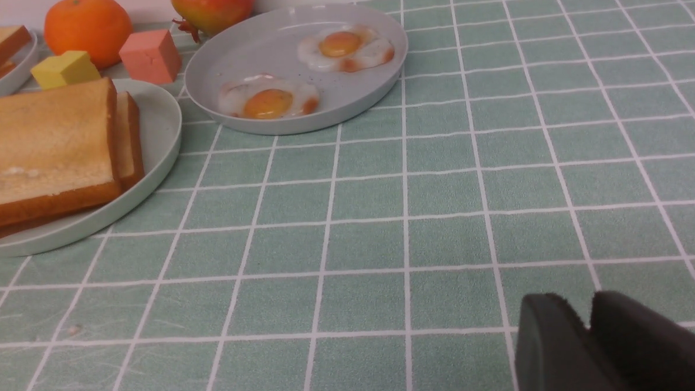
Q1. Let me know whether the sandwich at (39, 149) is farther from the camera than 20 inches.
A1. No

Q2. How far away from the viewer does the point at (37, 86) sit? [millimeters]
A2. 518 millimeters

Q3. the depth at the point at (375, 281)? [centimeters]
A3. 29.0 centimeters

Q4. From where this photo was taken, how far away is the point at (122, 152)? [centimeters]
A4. 37.3 centimeters

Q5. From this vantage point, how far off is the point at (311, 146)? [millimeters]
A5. 387 millimeters

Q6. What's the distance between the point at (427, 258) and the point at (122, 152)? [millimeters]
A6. 223 millimeters

